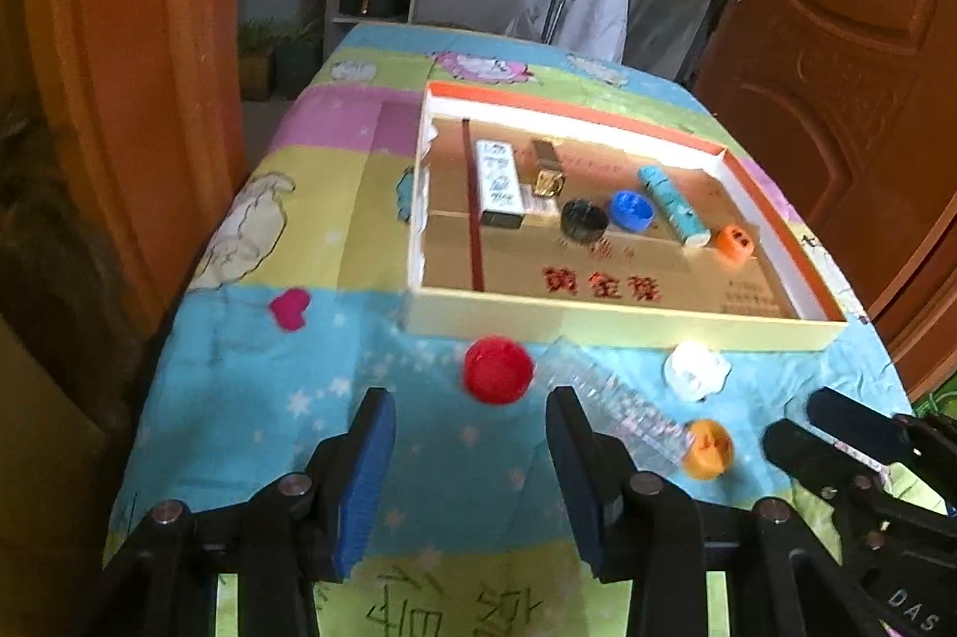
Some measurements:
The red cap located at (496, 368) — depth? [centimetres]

18.9 centimetres

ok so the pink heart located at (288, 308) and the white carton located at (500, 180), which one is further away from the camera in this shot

The white carton

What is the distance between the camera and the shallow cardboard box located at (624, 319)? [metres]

0.200 metres

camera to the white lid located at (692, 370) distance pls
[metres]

0.217 metres

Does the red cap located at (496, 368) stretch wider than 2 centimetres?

Yes

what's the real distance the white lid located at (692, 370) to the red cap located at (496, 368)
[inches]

4.4 inches

